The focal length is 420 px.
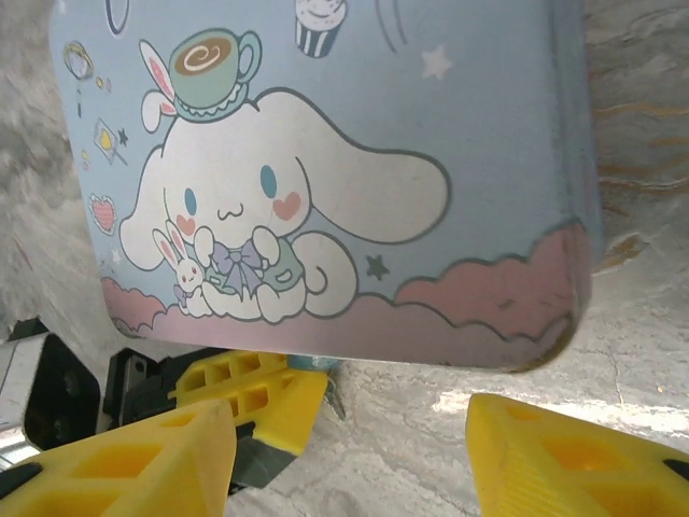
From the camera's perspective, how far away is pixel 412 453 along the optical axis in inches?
7.34

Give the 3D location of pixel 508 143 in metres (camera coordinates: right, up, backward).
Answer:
(0.027, 0.019, -0.071)

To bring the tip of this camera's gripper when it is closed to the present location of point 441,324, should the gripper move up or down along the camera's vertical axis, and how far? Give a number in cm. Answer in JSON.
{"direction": "up", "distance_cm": 2.2}

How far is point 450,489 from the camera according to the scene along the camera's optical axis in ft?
0.584

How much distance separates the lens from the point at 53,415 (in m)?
0.140

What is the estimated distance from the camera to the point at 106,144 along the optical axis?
14.6 cm

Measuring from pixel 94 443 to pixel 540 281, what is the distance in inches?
3.20

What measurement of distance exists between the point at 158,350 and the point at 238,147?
0.242 m

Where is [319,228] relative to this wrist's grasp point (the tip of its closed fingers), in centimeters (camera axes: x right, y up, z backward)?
(-0.7, 4.2, -0.4)

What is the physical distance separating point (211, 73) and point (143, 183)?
4.8 cm

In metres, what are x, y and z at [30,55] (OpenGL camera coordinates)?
(-0.264, 0.169, -0.348)

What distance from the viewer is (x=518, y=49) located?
0.067m

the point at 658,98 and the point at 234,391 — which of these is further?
the point at 234,391

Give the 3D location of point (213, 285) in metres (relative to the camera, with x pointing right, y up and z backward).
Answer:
(-0.040, -0.008, -0.126)

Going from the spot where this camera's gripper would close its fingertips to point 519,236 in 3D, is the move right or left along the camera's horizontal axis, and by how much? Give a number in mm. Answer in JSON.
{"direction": "right", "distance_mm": 29}

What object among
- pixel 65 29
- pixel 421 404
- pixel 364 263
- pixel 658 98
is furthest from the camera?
pixel 421 404

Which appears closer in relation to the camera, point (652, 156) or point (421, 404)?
point (652, 156)

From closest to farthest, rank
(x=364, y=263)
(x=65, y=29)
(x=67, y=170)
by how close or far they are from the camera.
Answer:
(x=364, y=263) < (x=65, y=29) < (x=67, y=170)

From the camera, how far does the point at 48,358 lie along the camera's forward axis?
0.483ft

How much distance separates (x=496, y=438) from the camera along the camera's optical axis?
7.7 cm

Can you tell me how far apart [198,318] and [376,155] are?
0.268ft

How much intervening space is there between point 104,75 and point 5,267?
475mm

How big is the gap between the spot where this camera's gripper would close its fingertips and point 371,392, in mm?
105

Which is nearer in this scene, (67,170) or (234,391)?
(234,391)

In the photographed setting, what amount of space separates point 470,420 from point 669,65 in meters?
0.109

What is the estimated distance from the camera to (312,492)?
23.2 centimetres

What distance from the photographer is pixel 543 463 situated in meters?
0.063
